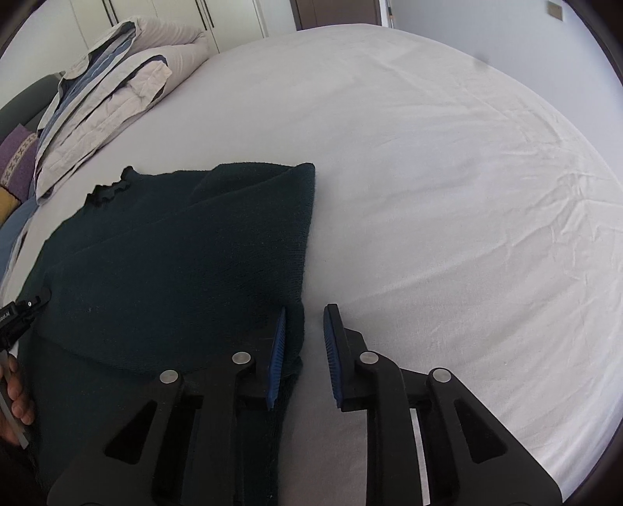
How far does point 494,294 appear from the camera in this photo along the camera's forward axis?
11.8 cm

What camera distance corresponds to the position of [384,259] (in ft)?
0.489

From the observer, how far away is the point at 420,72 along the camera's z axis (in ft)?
0.974

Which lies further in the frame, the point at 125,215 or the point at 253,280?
the point at 125,215

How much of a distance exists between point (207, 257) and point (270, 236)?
0.150 ft

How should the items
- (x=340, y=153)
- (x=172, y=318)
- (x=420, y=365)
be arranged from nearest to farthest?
(x=420, y=365) < (x=172, y=318) < (x=340, y=153)

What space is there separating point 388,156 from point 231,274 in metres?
0.165

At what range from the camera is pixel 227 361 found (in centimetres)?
7.5

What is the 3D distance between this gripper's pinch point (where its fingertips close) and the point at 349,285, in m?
0.035

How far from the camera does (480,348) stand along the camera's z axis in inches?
4.12

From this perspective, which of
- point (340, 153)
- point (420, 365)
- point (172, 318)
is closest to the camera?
point (420, 365)

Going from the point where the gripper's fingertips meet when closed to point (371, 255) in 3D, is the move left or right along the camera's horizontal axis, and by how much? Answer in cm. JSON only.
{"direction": "right", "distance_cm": 4.0}

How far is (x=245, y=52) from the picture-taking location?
24.17 inches

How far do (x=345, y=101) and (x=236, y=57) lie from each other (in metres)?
0.665

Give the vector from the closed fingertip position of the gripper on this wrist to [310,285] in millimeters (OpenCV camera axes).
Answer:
(1, -18, 21)

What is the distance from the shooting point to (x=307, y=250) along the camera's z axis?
0.537ft

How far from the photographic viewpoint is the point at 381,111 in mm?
239

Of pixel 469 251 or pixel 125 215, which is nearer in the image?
pixel 469 251

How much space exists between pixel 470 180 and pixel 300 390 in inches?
8.08

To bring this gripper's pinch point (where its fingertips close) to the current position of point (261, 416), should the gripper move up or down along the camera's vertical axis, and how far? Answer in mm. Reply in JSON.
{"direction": "down", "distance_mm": 49}

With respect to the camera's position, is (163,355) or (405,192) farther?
(405,192)

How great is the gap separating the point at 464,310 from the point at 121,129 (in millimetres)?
791

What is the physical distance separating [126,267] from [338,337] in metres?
0.190

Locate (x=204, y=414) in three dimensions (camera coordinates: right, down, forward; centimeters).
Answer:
(-2.8, 4.3, 5.1)

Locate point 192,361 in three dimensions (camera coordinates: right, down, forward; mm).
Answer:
(-71, 65, 127)

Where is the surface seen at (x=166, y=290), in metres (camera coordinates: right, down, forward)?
(-0.100, 0.025, 0.150)

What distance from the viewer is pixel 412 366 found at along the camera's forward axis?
0.112 m
